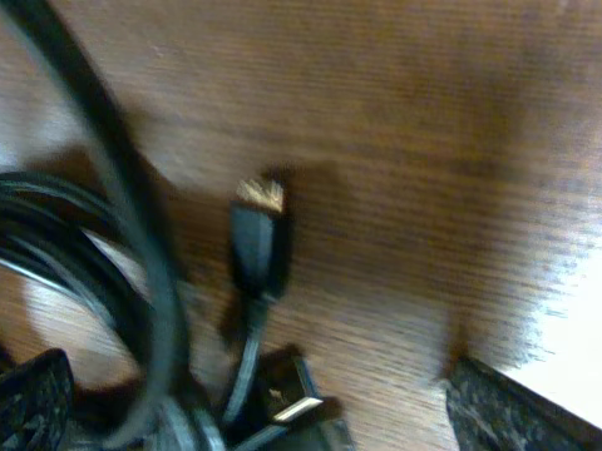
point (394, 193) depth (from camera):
9.1 cm
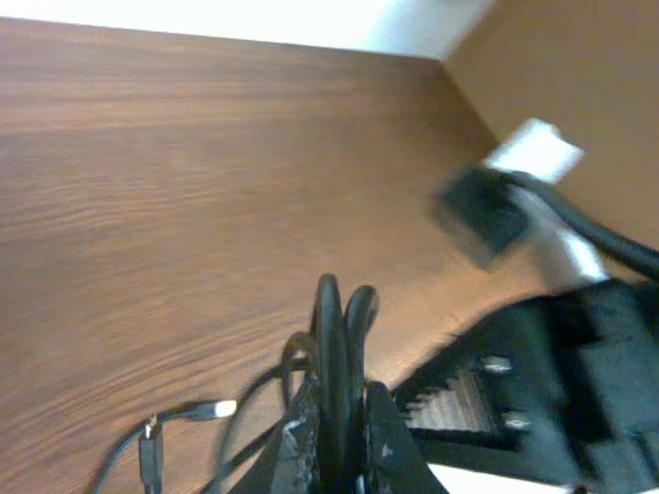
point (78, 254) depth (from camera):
37.7 cm
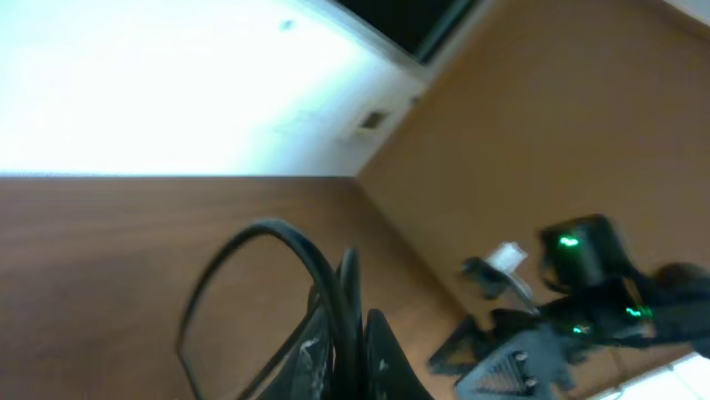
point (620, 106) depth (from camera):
78.5 cm
